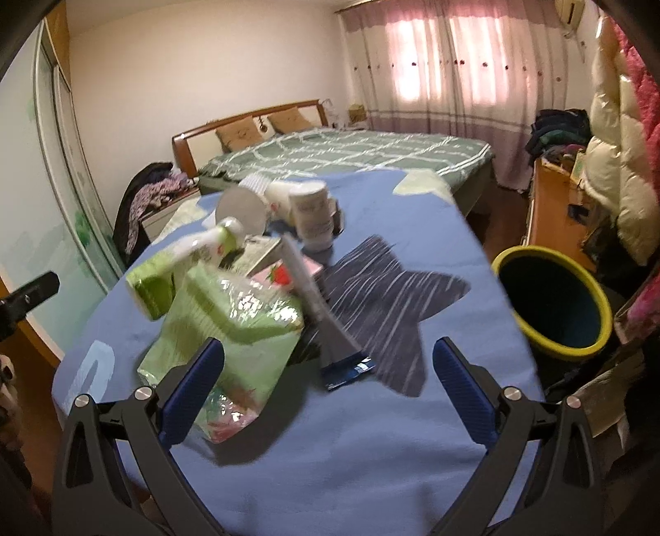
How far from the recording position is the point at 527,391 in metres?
0.132

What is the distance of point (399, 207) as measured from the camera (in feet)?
1.270

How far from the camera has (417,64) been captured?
7.113ft

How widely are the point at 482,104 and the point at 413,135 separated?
1078 mm

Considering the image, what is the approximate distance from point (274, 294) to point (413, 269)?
15.3 cm

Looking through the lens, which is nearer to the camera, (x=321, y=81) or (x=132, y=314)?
(x=132, y=314)

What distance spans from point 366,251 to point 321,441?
0.220 meters

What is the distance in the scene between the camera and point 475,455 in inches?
4.31

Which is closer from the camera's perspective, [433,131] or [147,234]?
[147,234]

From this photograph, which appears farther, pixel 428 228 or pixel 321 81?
pixel 321 81

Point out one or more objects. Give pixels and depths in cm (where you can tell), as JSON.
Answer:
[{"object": "bin", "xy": [553, 297]}, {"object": "green wrapper", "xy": [231, 322], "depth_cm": 17.2}]

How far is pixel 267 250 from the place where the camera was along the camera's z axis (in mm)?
286

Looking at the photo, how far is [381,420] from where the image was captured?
0.148m

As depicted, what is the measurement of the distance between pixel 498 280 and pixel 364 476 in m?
0.236

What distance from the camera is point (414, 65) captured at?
219.6 centimetres

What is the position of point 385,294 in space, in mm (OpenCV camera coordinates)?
(56, 24, 242)

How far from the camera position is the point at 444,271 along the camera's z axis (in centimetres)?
25.6

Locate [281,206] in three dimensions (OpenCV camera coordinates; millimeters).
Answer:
(-69, -95, 369)
